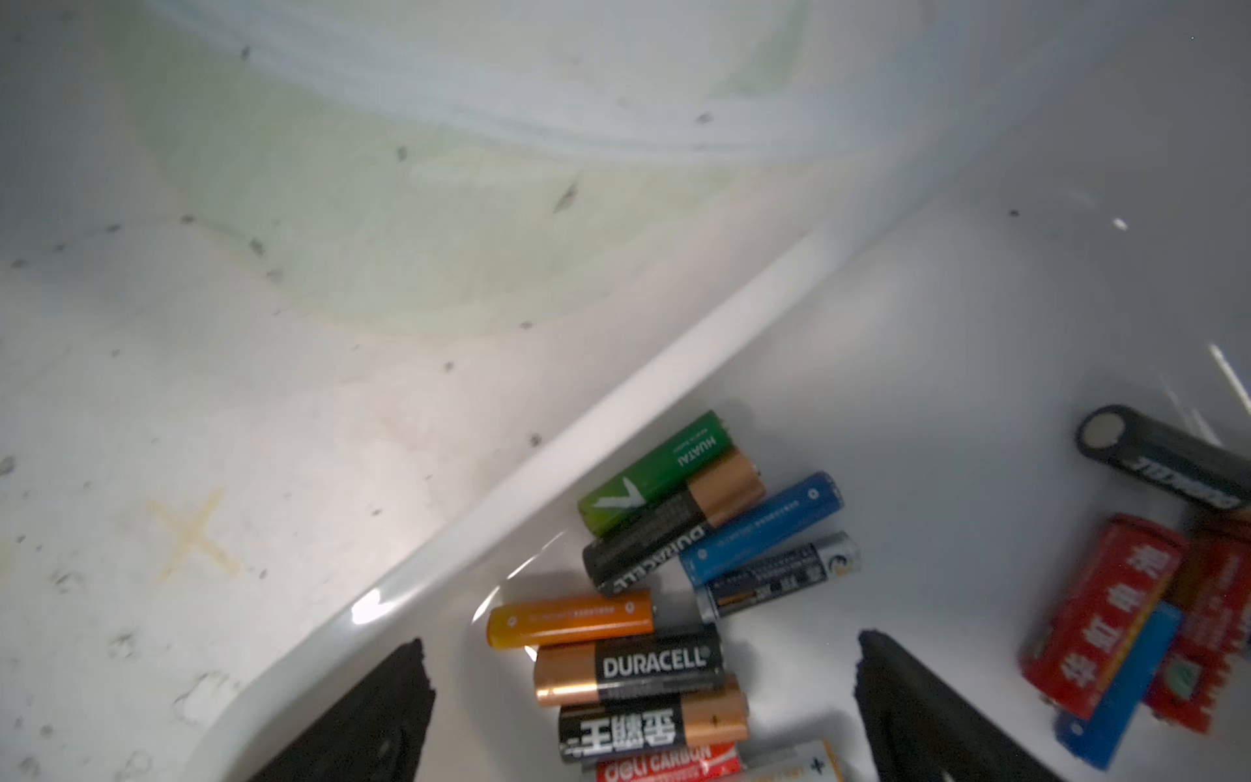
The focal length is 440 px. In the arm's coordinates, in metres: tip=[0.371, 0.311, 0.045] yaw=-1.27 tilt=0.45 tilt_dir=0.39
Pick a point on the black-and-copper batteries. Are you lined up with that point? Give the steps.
Black-and-copper batteries: at (640, 660)
Going straight down, the gripper lands at: (632, 605)
Gap right in the picture ≈ 0.003 m
Gap up in the picture ≈ -0.011 m
Picture right, in the arm's axes = (cos(yaw), sin(yaw)) = (cos(-1.27), sin(-1.27)) = (0.296, -0.955)
Picture up, in the arm's axes = (-sin(yaw), cos(yaw)) = (0.955, 0.296)
Move = gap right · picture right + gap up · picture up = 0.003 · (0.296, -0.955) + (-0.011) · (0.955, 0.296) = (-0.010, -0.006) m
New position = tip + move = (0.371, 0.311) + (-0.010, -0.006) = (0.361, 0.305) m
Length of the move = √((-0.010)² + (-0.006)²) = 0.012 m
Lined up (within 0.02 m)? 0.012 < 0.02, so yes
